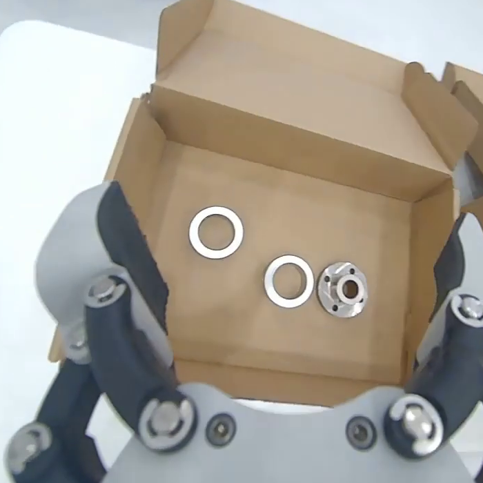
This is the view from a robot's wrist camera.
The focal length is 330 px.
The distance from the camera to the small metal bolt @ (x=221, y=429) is 5.7 centimetres.
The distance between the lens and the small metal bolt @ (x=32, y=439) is 6.4 centimetres.
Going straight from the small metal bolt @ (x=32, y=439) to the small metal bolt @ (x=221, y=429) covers 4.3 centimetres.
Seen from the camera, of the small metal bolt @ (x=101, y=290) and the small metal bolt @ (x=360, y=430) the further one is the small metal bolt @ (x=101, y=290).
